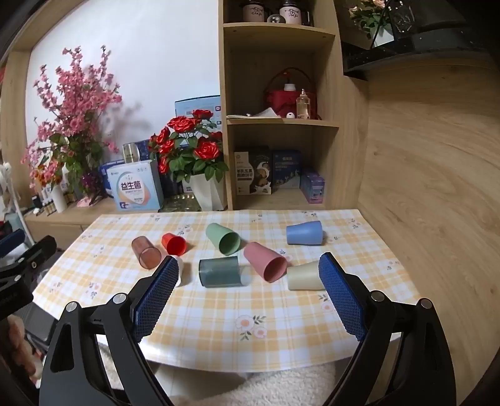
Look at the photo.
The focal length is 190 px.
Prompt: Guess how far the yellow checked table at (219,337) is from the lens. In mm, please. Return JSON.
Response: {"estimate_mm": 309}

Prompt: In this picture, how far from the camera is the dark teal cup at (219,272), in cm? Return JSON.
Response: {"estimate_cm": 41}

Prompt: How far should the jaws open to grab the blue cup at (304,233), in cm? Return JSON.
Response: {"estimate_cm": 7}

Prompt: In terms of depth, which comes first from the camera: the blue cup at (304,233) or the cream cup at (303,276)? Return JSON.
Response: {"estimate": "cream cup"}

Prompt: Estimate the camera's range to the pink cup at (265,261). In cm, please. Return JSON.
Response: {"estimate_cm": 42}

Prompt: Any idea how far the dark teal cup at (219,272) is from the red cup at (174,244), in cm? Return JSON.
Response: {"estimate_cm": 20}

